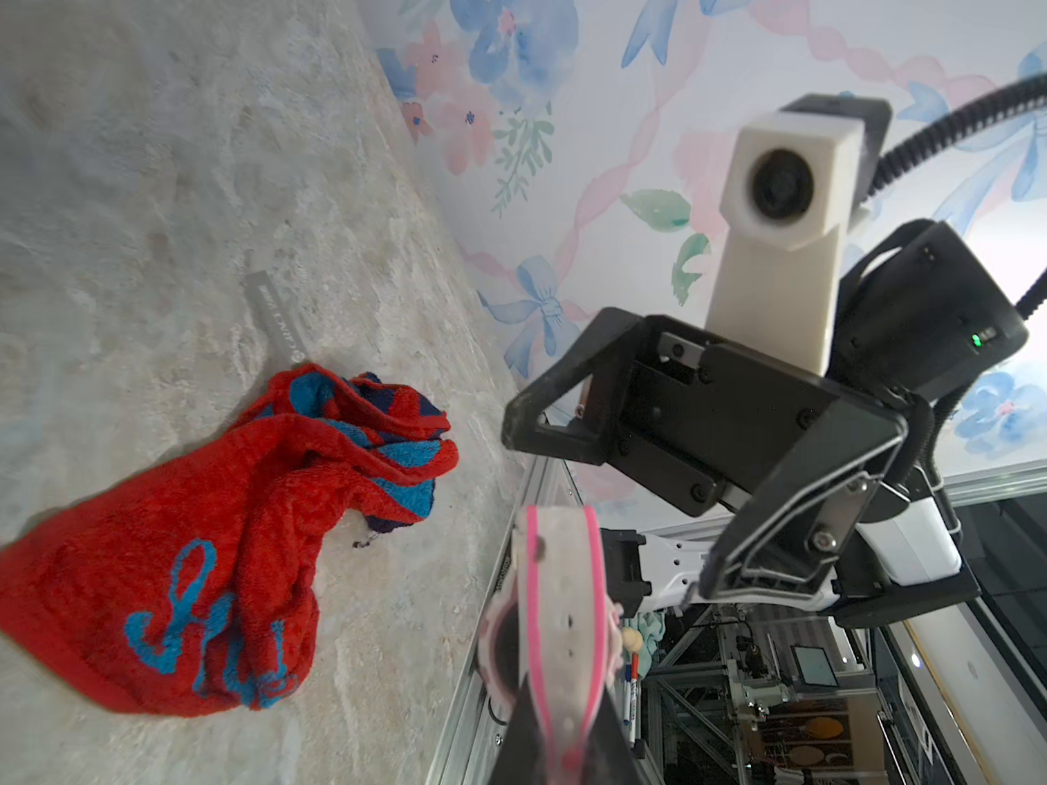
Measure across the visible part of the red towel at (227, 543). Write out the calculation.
Physical size ~ 12.2 cm
Opposite edges: (174, 459), (309, 672)
Size in pixels = sqrt((309 - 174)**2 + (672 - 459)**2) = 252 px
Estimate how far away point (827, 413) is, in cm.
15.2
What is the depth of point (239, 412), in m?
0.263
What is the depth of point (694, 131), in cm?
55.0
